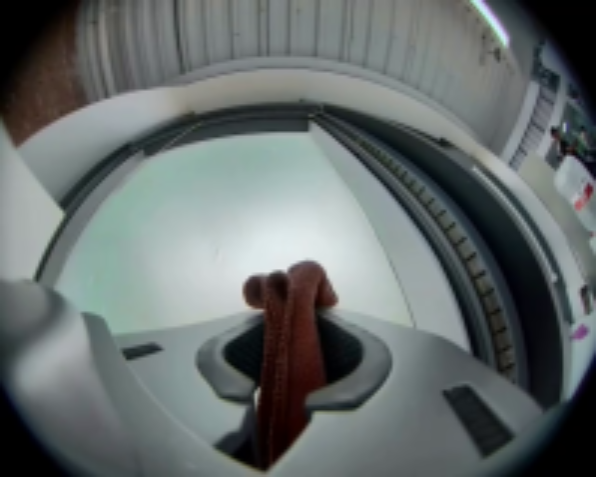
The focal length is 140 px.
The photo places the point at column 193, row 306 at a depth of 11 cm.
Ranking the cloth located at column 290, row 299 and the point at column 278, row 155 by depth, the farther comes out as the point at column 278, row 155.
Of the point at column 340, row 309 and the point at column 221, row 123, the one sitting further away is the point at column 221, row 123.
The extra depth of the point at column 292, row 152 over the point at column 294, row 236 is 17 cm.
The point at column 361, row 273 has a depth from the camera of 14 cm.
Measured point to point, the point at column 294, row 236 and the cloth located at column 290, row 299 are 10 cm apart.
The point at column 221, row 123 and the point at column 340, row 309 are 65 cm apart.
